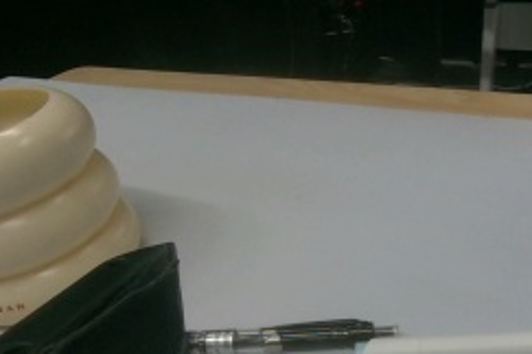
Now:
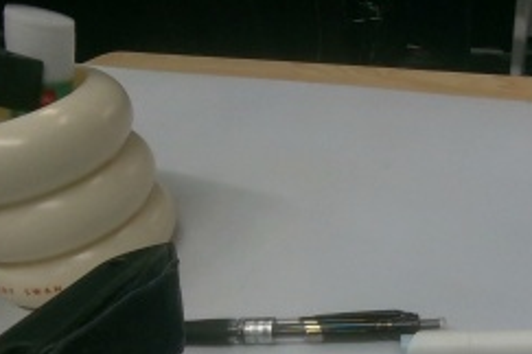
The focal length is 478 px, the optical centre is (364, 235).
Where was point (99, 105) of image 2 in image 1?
[61, 126]
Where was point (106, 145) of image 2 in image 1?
[68, 165]
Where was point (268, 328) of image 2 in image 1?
[228, 340]
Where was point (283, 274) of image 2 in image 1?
[246, 286]
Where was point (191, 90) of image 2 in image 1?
[159, 106]
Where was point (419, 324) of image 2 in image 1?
[373, 332]
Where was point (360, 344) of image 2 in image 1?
[318, 352]
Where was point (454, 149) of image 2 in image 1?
[413, 163]
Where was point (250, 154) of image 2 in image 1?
[216, 169]
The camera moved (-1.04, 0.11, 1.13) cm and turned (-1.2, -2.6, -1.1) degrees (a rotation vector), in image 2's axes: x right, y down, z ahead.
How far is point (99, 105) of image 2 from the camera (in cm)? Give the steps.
Same point in image 1: (61, 126)
Lens distortion: small
Corrected for the turn = (61, 126) rotated by (1.2, 2.6, 1.1) degrees = (91, 113)
Shift in x = 91 - 99 = -8 px, too small to triangulate
Depth ~ 21.8 cm
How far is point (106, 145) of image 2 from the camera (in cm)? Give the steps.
Same point in image 1: (68, 165)
Lens distortion: small
Corrected for the turn = (68, 165) rotated by (1.2, 2.6, 1.1) degrees = (98, 151)
Shift in x = 98 - 106 = -8 px, too small to triangulate
Depth ~ 22.0 cm
